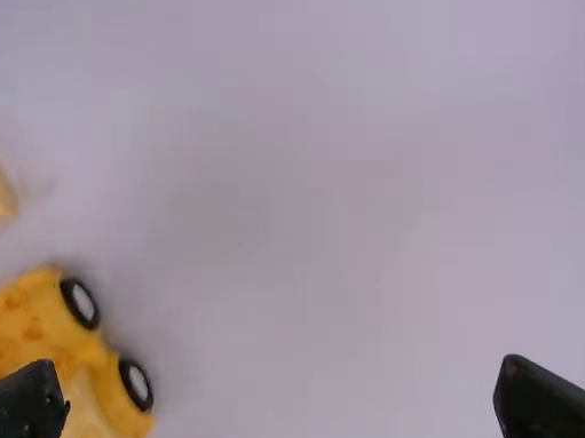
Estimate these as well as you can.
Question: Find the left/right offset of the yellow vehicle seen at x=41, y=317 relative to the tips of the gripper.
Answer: left: 0.10 meters

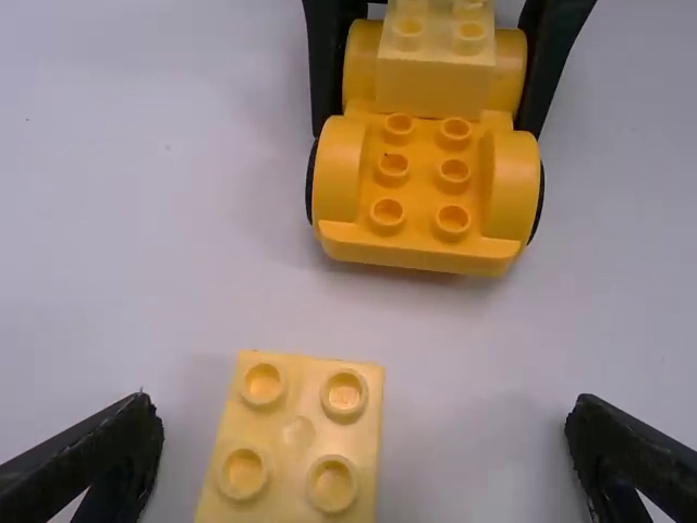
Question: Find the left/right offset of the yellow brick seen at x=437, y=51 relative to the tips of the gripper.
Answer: right: 0.02 meters

